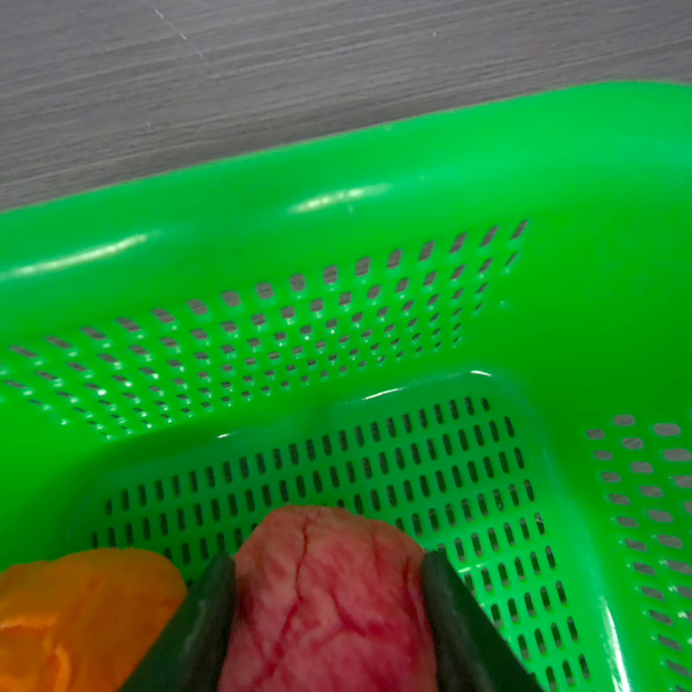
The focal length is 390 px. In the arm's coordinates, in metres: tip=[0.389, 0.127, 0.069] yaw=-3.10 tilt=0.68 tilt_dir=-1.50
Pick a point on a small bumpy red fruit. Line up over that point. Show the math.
Small bumpy red fruit: pixel (327, 617)
Going straight down, the gripper lands at: (338, 569)
Gap right in the image ≈ -0.002 m
Gap up in the image ≈ -0.004 m
Image right, in the arm's axes = (cos(yaw), sin(yaw)) = (cos(-3.10), sin(-3.10)) = (-0.999, -0.042)
Image up, in the arm's axes = (-sin(yaw), cos(yaw)) = (0.042, -0.999)
Move = gap right · image right + gap up · image up = -0.002 · (-0.999, -0.042) + (-0.004) · (0.042, -0.999) = (0.002, 0.004) m
Goal = tip + move = (0.389, 0.127) + (0.002, 0.004) = (0.391, 0.131) m
Distance to move = √(0.002² + 0.004²) = 0.004 m
Lined up before the move (within 0.02 m)? 0.004 < 0.02, so yes
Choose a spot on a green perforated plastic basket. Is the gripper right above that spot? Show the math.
Green perforated plastic basket: pixel (338, 179)
Going straight down, the gripper lands at: (338, 569)
Gap right in the image ≈ 0.000 m
Gap up in the image ≈ 0.072 m
Image right, in the arm's axes = (cos(yaw), sin(yaw)) = (cos(-3.10), sin(-3.10)) = (-0.999, -0.042)
Image up, in the arm's axes = (-sin(yaw), cos(yaw)) = (0.042, -0.999)
Move = gap right · image right + gap up · image up = 0.000 · (-0.999, -0.042) + 0.072 · (0.042, -0.999) = (0.003, -0.072) m
Goal = tip + move = (0.389, 0.127) + (0.003, -0.072) = (0.392, 0.055) m
Distance to move = √(0.003² + (-0.072)²) = 0.072 m
Lined up (within 0.02 m)? 0.072 ≥ 0.02, so no
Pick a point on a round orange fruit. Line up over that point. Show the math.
Round orange fruit: pixel (57, 617)
Going straight down, the gripper lands at: (338, 569)
Gap right in the image ≈ -0.064 m
Gap up in the image ≈ -0.008 m
Image right, in the arm's axes = (cos(yaw), sin(yaw)) = (cos(-3.10), sin(-3.10)) = (-0.999, -0.042)
Image up, in the arm's axes = (-sin(yaw), cos(yaw)) = (0.042, -0.999)
Move = gap right · image right + gap up · image up = -0.064 · (-0.999, -0.042) + (-0.008) · (0.042, -0.999) = (0.064, 0.011) m
Goal = tip + move = (0.389, 0.127) + (0.064, 0.011) = (0.453, 0.138) m
Distance to move = √(0.064² + 0.011²) = 0.065 m
Lined up before the move (within 0.02 m)? 0.065 ≥ 0.02, so no
